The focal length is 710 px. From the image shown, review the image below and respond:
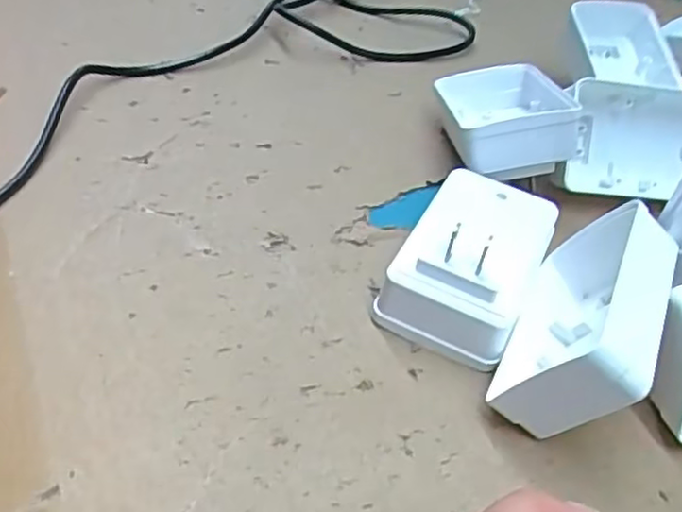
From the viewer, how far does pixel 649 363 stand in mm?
224

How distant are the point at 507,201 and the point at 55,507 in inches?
8.45

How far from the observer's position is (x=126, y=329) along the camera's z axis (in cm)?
27.0

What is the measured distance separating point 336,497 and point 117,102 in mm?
250

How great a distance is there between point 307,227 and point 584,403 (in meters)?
0.145

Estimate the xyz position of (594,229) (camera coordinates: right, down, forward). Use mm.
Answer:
(105, -11, 293)

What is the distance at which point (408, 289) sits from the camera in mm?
271

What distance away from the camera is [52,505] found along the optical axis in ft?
0.714

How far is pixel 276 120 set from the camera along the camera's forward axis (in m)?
0.383

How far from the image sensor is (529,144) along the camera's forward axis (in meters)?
0.323

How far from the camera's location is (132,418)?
0.795 ft

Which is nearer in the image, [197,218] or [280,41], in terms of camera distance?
[197,218]

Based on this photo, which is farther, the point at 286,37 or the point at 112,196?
the point at 286,37

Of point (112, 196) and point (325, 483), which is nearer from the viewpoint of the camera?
point (325, 483)

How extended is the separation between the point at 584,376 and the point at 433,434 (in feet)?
0.193

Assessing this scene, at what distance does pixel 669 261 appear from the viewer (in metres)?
0.264

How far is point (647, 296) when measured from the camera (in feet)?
0.790

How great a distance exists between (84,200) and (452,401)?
0.185 m

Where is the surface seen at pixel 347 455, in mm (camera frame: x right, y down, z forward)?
(2, 69, 243)

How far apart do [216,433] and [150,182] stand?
0.140 m

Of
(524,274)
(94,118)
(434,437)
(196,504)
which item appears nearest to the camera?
(196,504)

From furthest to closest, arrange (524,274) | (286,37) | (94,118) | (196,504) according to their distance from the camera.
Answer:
(286,37)
(94,118)
(524,274)
(196,504)

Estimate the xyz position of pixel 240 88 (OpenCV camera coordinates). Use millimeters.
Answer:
(-57, -95, 402)
